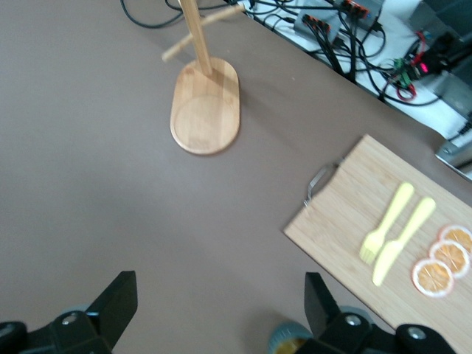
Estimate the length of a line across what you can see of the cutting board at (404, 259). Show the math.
Real span ≈ 23.8 cm
Edges: (366, 304), (456, 198)
Span in the image = √((456 − 366)² + (304 − 198)²) = 139 px
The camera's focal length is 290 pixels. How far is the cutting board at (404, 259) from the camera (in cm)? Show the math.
Depth = focal length × real span ÷ span in the image = 290 × 23.8 ÷ 139 = 49.7 cm
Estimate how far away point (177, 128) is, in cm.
56.3
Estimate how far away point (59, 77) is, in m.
0.630
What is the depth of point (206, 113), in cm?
56.7
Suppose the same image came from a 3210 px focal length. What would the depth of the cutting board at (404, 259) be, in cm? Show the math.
Depth = focal length × real span ÷ span in the image = 3210 × 23.8 ÷ 139 = 549.6 cm
